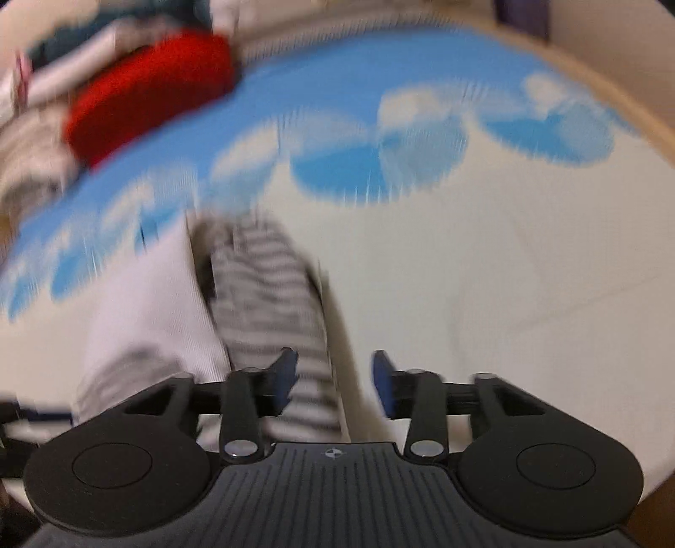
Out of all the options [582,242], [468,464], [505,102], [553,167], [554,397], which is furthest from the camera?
[505,102]

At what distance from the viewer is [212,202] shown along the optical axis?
455 millimetres

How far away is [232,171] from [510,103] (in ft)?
1.67

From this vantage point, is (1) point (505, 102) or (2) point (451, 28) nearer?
(1) point (505, 102)

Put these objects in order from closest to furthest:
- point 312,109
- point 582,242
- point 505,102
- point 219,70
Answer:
point 582,242
point 505,102
point 312,109
point 219,70

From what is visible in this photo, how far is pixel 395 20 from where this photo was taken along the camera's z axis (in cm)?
97.6

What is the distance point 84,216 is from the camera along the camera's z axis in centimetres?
63.8

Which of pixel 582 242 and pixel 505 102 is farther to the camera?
pixel 505 102

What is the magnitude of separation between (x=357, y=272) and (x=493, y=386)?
23.0 cm

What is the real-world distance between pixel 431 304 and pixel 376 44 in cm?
93.2

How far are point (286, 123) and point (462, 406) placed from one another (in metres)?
0.60

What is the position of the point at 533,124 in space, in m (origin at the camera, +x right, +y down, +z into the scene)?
(0.320, -0.255, 0.386)

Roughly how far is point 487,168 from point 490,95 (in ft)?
0.81

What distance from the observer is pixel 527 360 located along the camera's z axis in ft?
0.70

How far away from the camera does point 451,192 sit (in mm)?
340

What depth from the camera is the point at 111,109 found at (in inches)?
25.48

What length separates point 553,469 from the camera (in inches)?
1.68

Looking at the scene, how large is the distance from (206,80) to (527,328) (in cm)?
92.4

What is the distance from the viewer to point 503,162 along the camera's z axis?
351mm

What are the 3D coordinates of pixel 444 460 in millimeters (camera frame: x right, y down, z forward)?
(22, 36, 54)

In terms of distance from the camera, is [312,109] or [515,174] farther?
[312,109]

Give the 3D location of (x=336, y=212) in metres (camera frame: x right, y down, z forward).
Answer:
(0.002, -0.084, 0.365)

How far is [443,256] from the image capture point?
293 millimetres
